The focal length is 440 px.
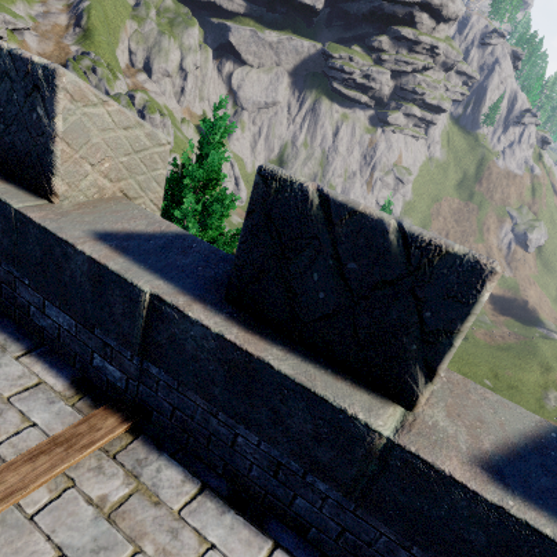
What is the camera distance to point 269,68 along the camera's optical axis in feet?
259

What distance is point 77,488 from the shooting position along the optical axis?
2.57m

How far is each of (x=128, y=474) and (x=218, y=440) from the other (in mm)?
610

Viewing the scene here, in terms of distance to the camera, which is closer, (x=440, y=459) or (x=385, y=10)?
(x=440, y=459)

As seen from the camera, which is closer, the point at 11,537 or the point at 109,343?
the point at 11,537

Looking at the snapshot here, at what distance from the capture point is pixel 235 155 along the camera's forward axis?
7666 centimetres

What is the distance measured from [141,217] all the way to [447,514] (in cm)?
297

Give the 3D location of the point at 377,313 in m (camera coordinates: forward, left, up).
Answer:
(2.35, -0.52, -0.19)

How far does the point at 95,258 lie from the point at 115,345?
625 millimetres

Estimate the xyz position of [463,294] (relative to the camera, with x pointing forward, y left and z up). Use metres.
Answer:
(2.11, -0.87, -0.08)

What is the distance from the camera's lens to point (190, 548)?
247 cm

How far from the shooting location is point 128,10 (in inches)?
2733

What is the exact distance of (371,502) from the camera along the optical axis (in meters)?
2.36

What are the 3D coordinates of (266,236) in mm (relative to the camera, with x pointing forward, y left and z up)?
(2567, 71, 238)

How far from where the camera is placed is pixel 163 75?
224ft

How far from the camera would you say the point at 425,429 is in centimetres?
232

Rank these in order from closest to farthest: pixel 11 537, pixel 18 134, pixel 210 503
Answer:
pixel 11 537 < pixel 210 503 < pixel 18 134

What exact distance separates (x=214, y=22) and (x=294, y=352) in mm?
88208

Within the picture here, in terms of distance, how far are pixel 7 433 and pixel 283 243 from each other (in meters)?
2.17

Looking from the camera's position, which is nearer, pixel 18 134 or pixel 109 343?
pixel 109 343

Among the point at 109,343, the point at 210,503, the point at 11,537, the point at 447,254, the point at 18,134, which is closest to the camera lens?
the point at 447,254

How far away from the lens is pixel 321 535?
8.58 ft

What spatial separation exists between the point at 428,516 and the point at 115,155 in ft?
11.2
